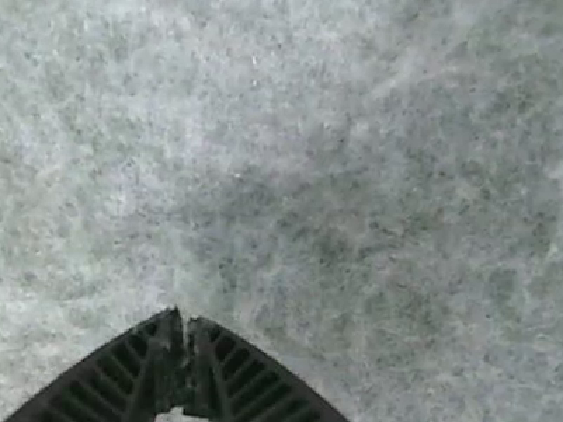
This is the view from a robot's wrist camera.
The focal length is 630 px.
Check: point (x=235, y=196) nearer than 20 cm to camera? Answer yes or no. yes
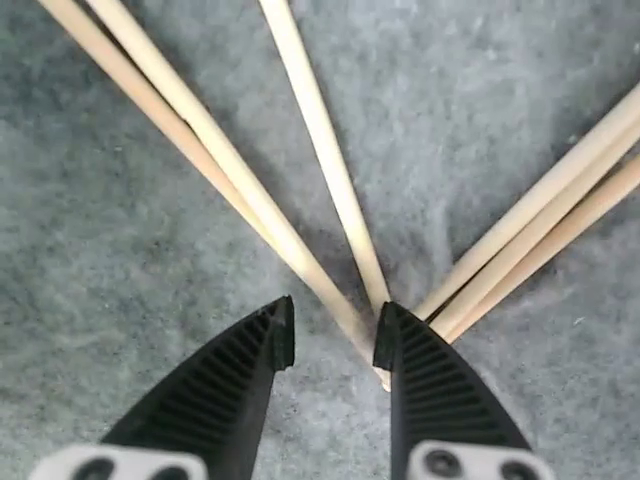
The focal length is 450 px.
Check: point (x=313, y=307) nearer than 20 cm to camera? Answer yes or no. yes
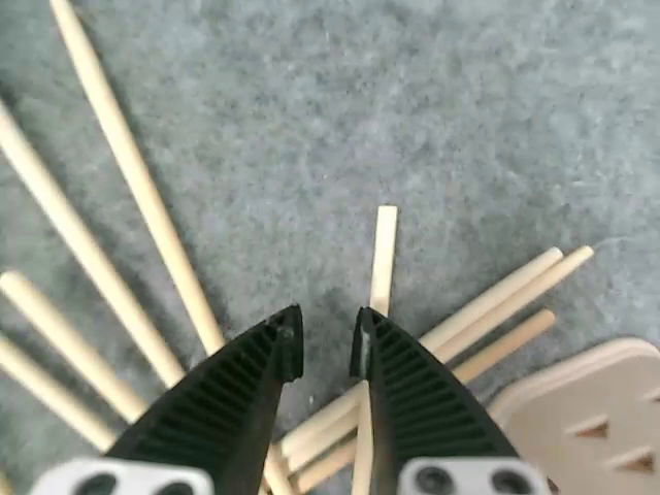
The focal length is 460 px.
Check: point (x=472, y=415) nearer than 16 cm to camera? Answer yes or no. yes
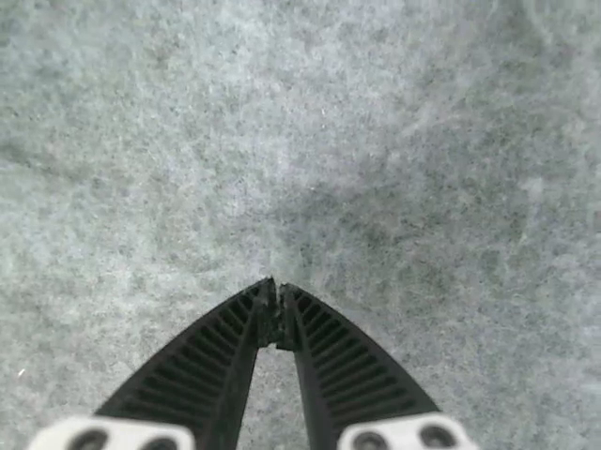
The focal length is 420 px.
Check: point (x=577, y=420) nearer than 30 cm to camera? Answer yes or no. yes
